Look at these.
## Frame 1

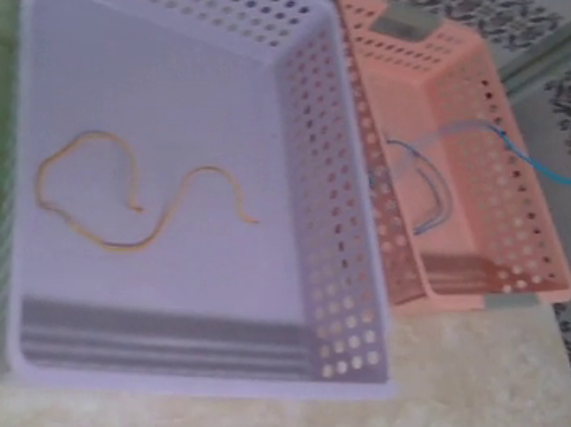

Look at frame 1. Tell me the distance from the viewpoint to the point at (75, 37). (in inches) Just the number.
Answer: 18.6
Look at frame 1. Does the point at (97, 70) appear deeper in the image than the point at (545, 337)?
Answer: nope
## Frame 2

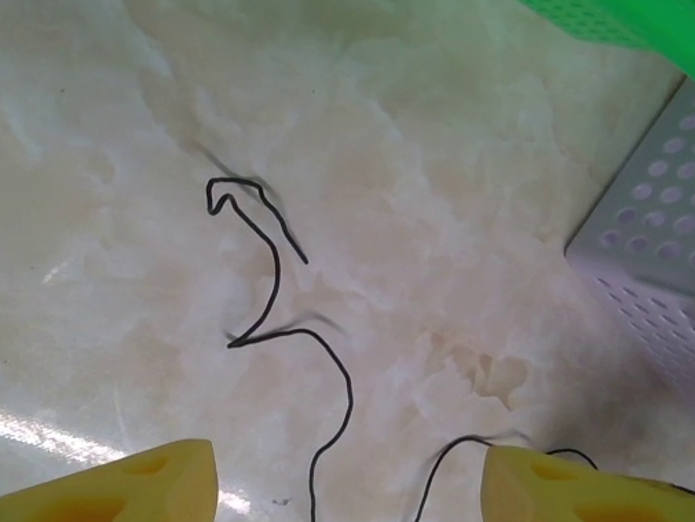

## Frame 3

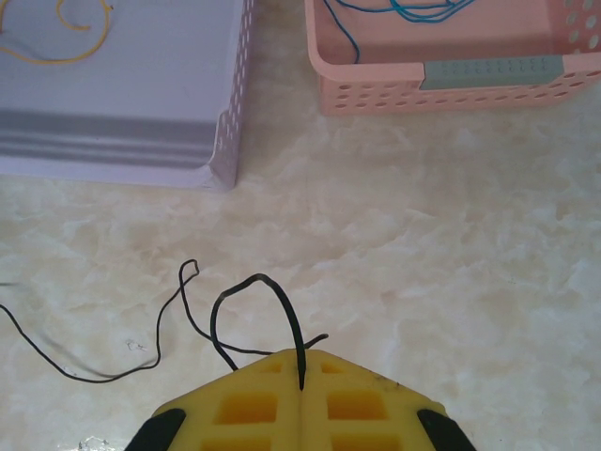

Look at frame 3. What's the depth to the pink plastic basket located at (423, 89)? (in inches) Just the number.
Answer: 8.6
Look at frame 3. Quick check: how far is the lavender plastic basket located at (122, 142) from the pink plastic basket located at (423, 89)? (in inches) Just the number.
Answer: 8.9
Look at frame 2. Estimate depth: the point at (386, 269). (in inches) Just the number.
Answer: 9.2
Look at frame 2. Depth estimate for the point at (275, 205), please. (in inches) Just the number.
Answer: 8.0
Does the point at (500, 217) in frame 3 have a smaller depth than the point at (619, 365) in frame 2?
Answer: yep
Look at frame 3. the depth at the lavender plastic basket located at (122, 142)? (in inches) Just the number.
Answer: 11.4
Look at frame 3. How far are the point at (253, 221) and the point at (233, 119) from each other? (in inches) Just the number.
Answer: 3.0
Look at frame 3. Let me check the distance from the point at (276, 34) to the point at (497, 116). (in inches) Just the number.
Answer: 7.5
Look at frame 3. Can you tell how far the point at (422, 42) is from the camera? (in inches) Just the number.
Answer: 11.6
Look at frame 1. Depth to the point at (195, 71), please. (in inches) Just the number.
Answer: 21.1
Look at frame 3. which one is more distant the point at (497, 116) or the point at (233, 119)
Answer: point at (497, 116)
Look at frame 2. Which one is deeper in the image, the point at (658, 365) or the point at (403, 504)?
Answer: point at (658, 365)
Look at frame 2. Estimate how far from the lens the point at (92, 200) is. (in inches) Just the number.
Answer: 6.9
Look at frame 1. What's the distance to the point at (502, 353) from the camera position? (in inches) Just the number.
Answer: 25.2
